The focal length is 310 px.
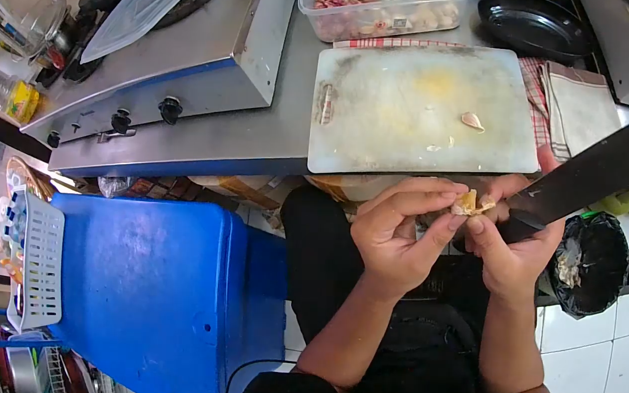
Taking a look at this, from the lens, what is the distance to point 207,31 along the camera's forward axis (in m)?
0.42

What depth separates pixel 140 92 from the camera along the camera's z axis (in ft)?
1.58

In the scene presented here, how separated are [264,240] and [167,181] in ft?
1.10

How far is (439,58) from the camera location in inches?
17.18

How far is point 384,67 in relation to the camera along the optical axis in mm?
455

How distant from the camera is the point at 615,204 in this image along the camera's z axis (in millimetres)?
678

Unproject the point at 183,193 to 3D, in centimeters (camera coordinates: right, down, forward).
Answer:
(-42.5, -0.8, 92.4)

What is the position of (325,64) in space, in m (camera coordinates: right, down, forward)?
(0.014, -0.224, 0.487)

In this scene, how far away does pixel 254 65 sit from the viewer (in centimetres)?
41.8

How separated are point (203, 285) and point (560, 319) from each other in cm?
118.7

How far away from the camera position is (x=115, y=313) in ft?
2.10

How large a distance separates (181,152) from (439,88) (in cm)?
48.8

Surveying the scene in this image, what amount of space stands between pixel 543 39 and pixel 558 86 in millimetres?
111

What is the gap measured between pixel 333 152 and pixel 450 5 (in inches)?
13.37

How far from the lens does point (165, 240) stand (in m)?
0.66

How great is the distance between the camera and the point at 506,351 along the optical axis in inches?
10.26

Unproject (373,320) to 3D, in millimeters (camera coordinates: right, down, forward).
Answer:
(59, 132, 303)
